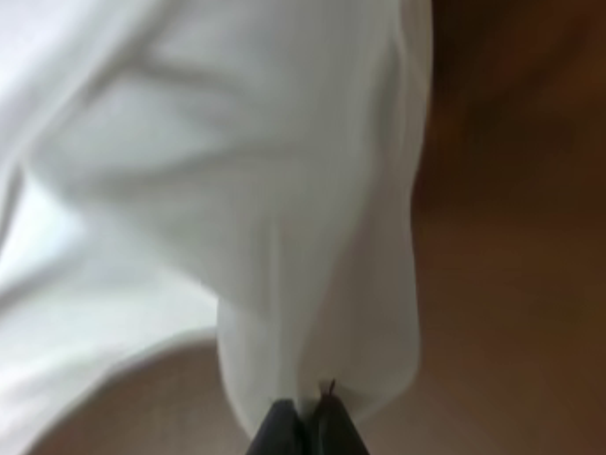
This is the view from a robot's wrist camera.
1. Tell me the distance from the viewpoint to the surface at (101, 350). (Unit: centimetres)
around 18.6 centimetres
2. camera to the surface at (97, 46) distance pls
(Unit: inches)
around 6.9 inches
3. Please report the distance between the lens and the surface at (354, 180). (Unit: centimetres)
around 17.1 centimetres
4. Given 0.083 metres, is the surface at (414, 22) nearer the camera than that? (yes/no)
no
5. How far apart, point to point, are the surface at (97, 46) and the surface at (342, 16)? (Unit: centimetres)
around 7.5 centimetres
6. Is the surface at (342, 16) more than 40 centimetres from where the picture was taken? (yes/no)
no
